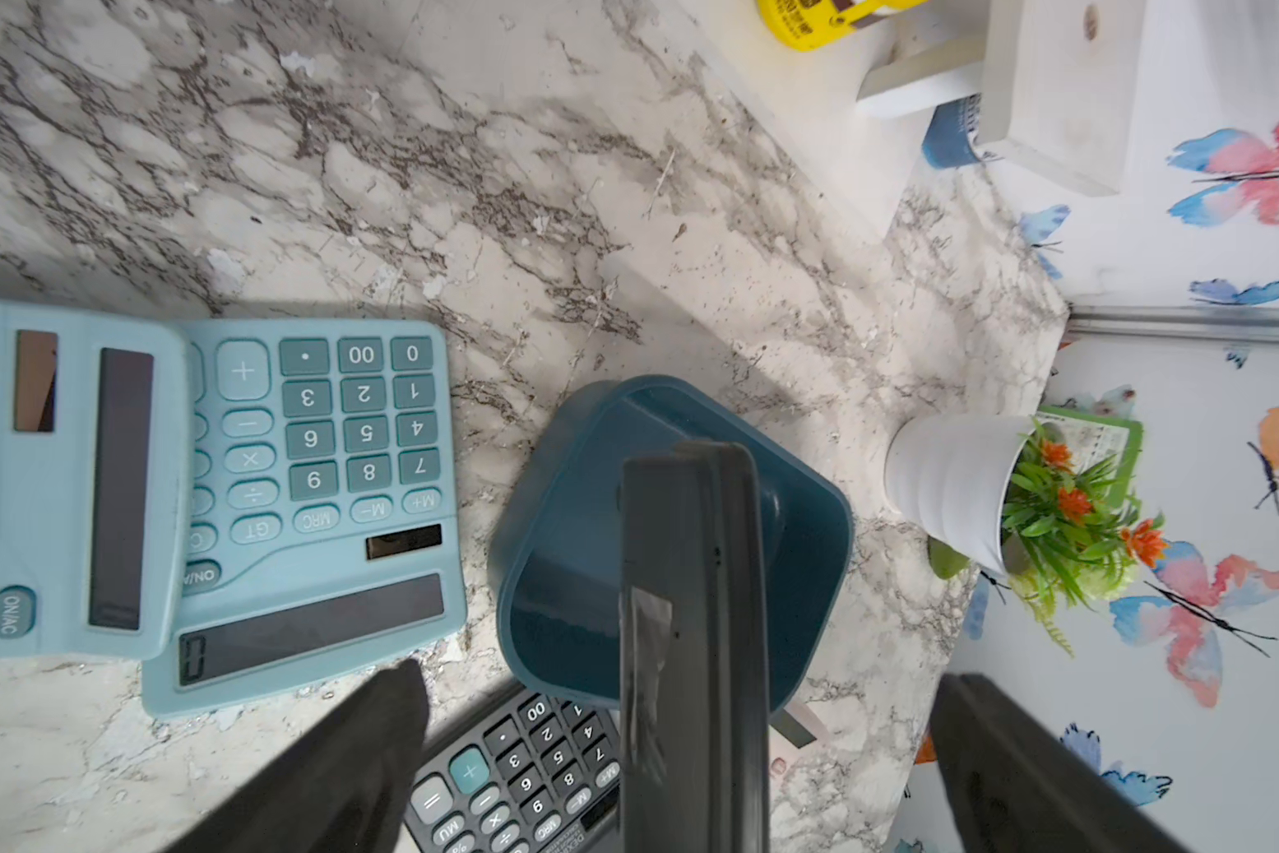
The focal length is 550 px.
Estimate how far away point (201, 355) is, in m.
0.222
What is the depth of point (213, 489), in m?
0.227
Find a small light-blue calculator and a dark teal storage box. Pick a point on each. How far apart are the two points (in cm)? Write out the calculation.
Small light-blue calculator: at (36, 404), depth ≈ 19.3 cm
Dark teal storage box: at (557, 534), depth ≈ 33.7 cm
Offset across the image ≈ 17.1 cm
Depth offset = 33.7 − 19.3 = 14.4 cm
Total distance = √(offset across the image² + depth offset²) = √(17.1² + 14.4²) = 22.4 cm
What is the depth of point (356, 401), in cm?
25.3
